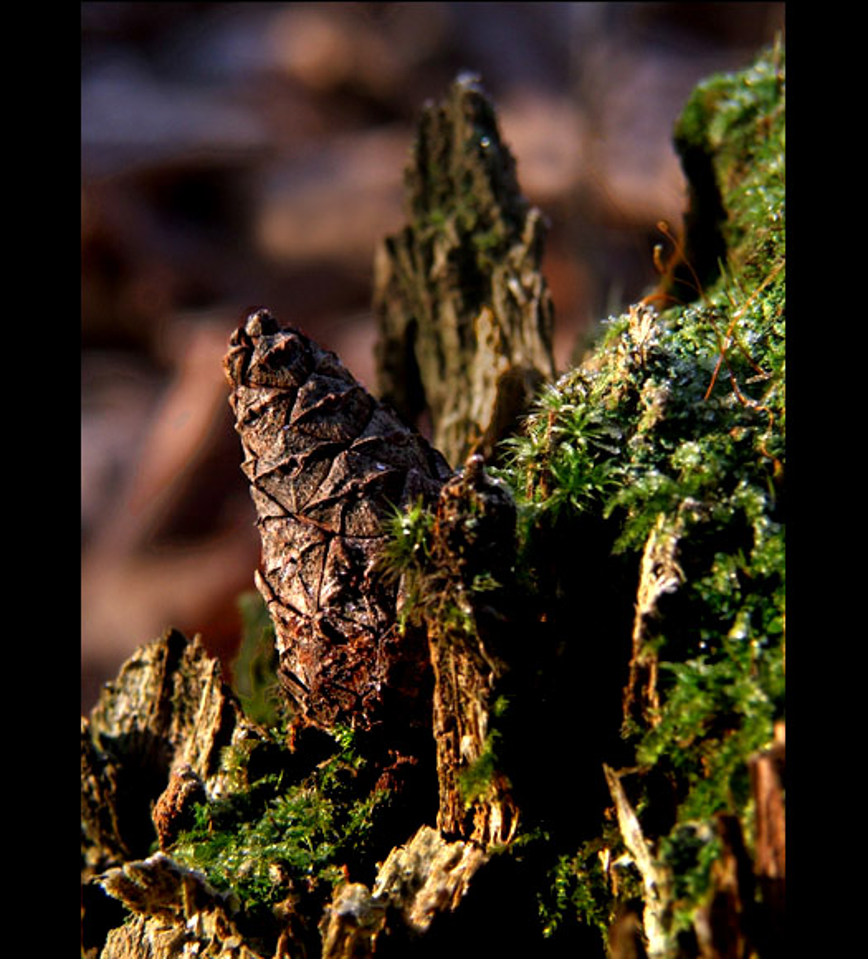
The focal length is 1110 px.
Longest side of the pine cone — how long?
5.2 centimetres
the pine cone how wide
2.2 centimetres
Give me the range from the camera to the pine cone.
13.3 centimetres
